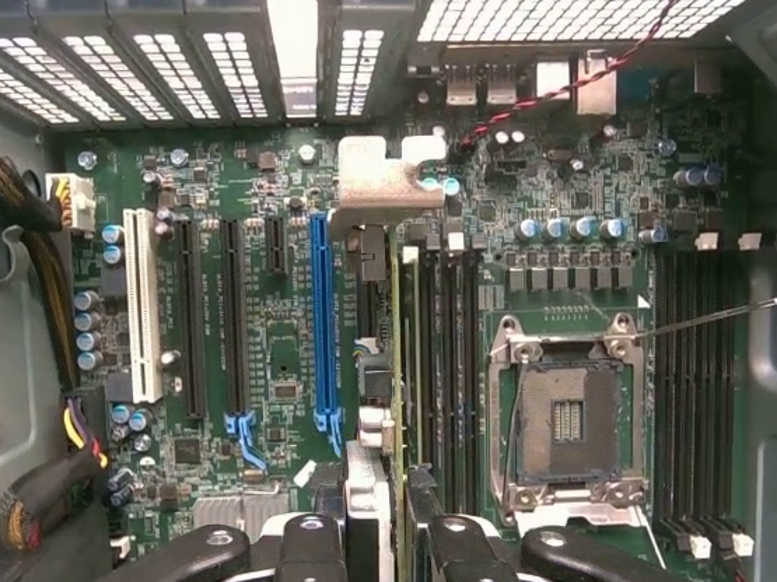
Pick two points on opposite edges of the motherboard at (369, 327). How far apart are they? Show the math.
Physical span ≈ 31.6 cm
Edges: (76, 319), (742, 339)
Apparent span = sqrt((742 - 76)^2 + (339 - 319)^2) = 666 px
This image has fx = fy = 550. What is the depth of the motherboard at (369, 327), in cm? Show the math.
Distance = focal length * physical span / apparent span = 550 * 31.6 / 666 = 26.1 cm
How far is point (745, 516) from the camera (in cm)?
26.9
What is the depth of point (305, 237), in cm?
25.5
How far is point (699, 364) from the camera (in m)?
0.264
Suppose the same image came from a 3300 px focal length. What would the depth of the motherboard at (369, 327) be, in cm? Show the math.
Distance = focal length * physical span / apparent span = 3300 * 31.6 / 666 = 156.6 cm
